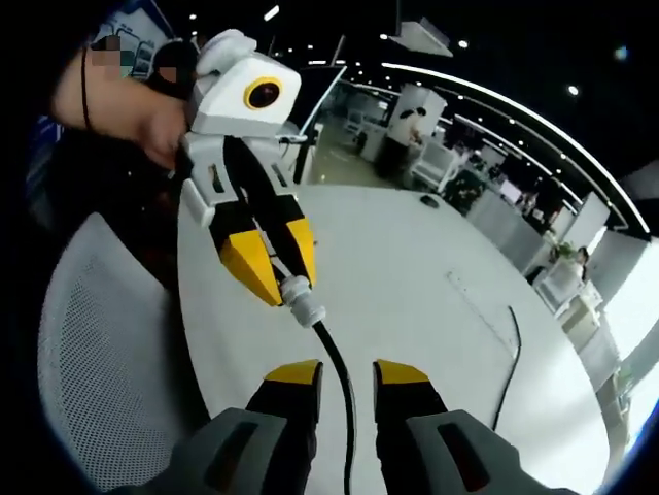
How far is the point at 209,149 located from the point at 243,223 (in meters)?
0.06

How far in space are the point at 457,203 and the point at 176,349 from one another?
2920mm

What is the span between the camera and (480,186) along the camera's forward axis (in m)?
2.17

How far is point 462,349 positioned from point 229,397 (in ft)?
1.34

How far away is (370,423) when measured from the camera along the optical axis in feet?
0.72

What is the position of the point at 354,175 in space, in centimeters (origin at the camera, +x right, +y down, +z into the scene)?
(21.7, -118.0, 304.4)

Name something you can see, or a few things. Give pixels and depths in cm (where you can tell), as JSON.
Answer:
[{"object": "gland", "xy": [301, 297], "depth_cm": 12.5}, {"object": "cable", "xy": [337, 363]}]

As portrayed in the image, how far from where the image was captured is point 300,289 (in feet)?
0.41

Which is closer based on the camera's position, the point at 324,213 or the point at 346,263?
the point at 346,263

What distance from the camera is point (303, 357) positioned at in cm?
26.6

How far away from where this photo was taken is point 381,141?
346.5cm

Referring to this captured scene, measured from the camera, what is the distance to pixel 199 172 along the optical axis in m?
0.10

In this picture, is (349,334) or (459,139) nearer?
(349,334)

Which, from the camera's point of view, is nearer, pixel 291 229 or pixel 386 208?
pixel 291 229

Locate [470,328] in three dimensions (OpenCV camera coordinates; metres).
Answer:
(0.291, 0.161, 0.407)

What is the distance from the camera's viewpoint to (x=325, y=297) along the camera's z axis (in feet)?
1.17

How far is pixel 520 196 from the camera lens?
2342 millimetres

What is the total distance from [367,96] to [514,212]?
4.91 meters
